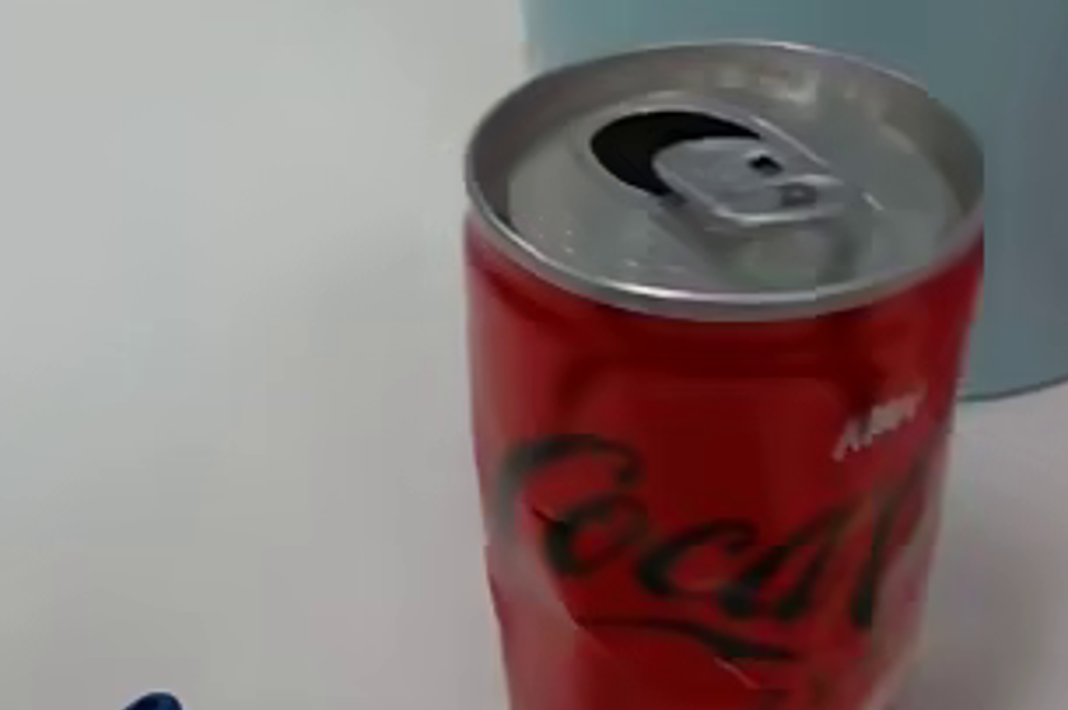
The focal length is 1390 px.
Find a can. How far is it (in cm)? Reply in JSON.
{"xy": [719, 365], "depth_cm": 12.0}
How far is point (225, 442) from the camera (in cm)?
25.5
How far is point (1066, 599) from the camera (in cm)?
22.8
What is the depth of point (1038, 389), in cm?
27.2
